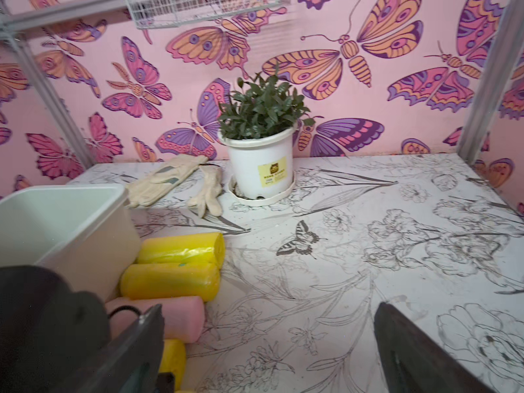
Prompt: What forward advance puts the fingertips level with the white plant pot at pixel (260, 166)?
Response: Approx. 35.3 centimetres.

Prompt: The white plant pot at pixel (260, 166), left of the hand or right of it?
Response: Left.

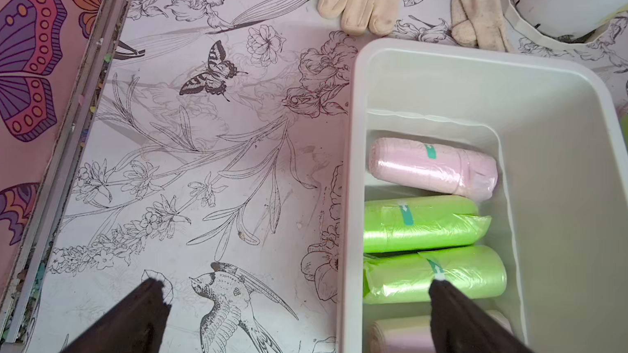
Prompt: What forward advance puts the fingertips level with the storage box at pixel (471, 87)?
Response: Approx. 19.1 centimetres.

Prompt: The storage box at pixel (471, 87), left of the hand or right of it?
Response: Right.

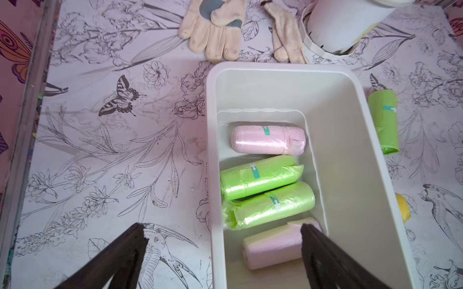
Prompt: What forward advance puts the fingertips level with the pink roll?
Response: Approx. 19.6 centimetres.

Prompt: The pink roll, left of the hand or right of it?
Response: Right.

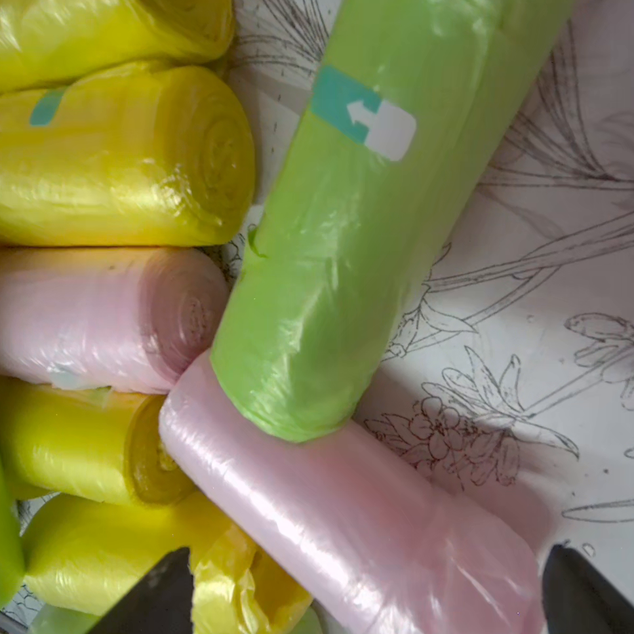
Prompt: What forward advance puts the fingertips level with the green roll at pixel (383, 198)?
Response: Approx. 4.4 centimetres.

